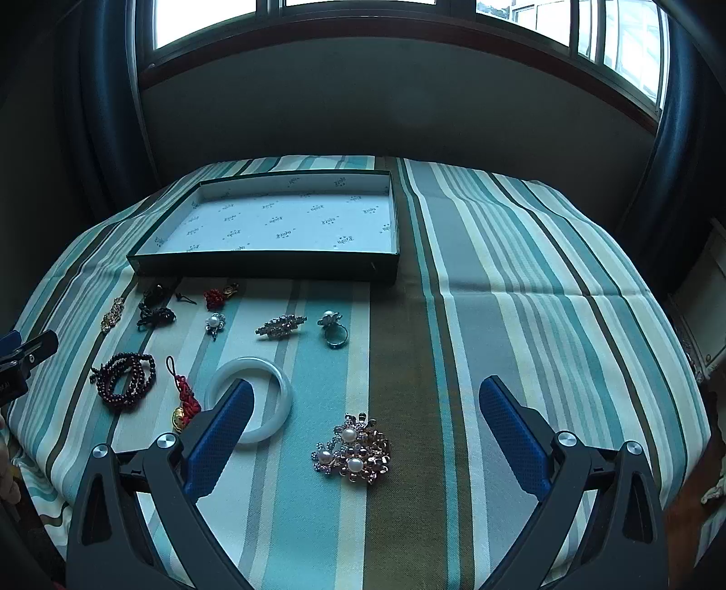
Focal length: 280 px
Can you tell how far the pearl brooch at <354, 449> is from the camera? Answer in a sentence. Looking through the camera, the pearl brooch at <354, 449> is about 6.1 in away.
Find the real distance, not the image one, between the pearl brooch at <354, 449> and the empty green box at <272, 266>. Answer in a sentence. The distance from the pearl brooch at <354, 449> to the empty green box at <272, 266> is 7.1 in.
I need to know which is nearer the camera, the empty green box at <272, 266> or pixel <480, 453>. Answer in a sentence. Looking at the empty green box at <272, 266> and pixel <480, 453>, the camera sits closer to pixel <480, 453>.
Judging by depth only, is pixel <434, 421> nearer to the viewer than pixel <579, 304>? Yes.
